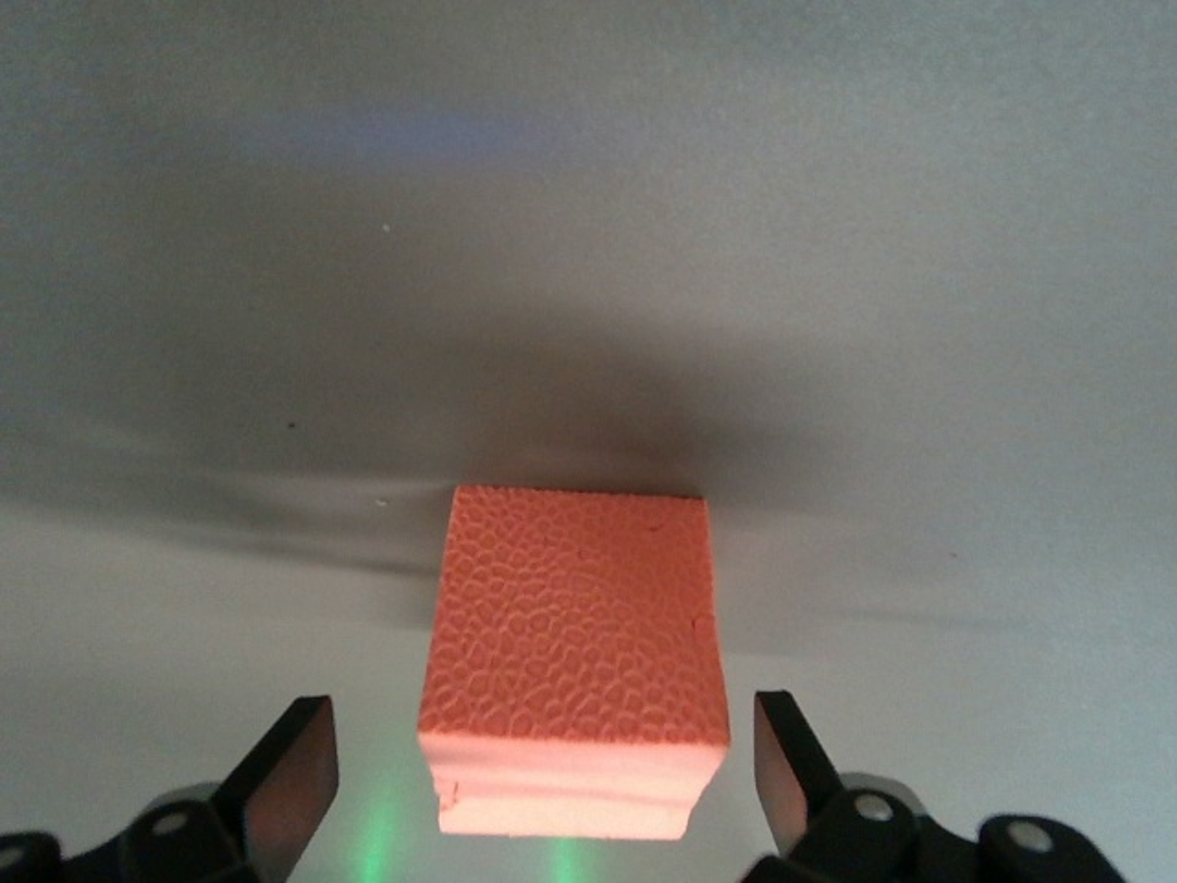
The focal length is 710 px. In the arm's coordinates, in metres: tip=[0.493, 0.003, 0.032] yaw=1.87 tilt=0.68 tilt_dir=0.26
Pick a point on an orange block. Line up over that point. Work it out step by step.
Orange block: pixel (569, 655)
Where the gripper would land: (546, 703)
Offset right in the picture ≈ 0.006 m
Offset up in the picture ≈ 0.029 m
Picture right, in the arm's axes = (cos(yaw), sin(yaw)) = (cos(1.87), sin(1.87)) = (-0.295, 0.956)
Picture up, in the arm's axes = (-sin(yaw), cos(yaw)) = (-0.956, -0.295)
Move = offset right × picture right + offset up × picture up = 0.006 × (-0.295, 0.956) + 0.029 × (-0.956, -0.295) = (-0.029, -0.003) m
Goal = tip + move = (0.493, 0.003) + (-0.029, -0.003) = (0.464, 0.000) m
Distance to move = √((-0.029)² + (-0.003)²) = 0.029 m
Lined up to begin with (within 0.02 m)? 0.029 ≥ 0.02, so no
